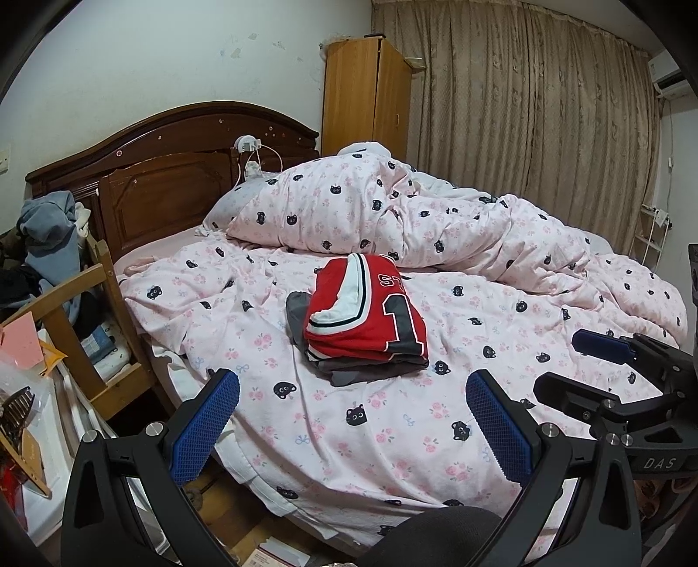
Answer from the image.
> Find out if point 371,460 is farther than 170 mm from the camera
Yep
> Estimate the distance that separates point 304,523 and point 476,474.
239 mm
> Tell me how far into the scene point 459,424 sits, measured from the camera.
266 mm
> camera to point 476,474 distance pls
210 mm
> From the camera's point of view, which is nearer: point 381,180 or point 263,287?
Point 263,287
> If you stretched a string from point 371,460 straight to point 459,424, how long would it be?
111 mm
